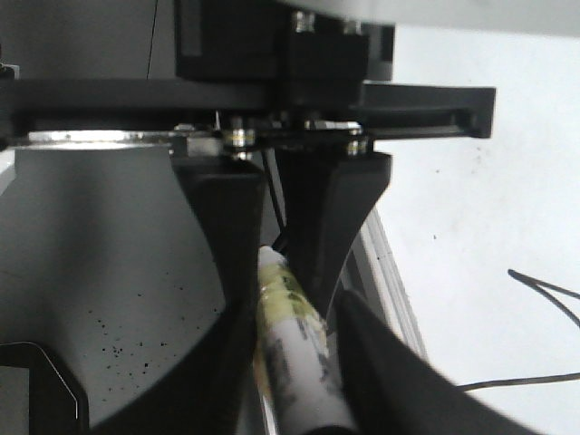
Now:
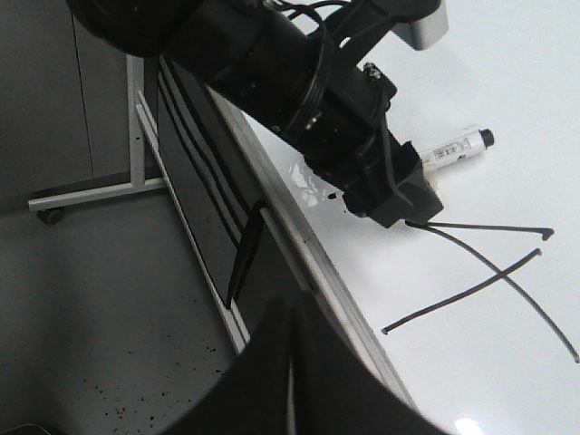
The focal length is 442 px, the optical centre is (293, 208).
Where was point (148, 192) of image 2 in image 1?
hidden
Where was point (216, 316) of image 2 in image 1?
hidden
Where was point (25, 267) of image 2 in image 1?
[57, 185]
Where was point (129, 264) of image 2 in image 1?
[157, 207]
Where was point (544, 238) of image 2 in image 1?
out of view
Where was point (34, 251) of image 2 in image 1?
[70, 171]
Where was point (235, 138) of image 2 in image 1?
hidden
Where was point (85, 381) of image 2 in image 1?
[91, 311]
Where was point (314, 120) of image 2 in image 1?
moved
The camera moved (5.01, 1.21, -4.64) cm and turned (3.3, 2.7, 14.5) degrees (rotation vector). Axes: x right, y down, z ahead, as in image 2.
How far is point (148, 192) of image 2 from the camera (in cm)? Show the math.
Match in image 1: hidden, so can't triangulate
Estimated depth ≈ 145.2 cm
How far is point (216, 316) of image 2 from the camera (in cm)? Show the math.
Match in image 1: hidden, so can't triangulate
Estimated depth ≈ 124.8 cm
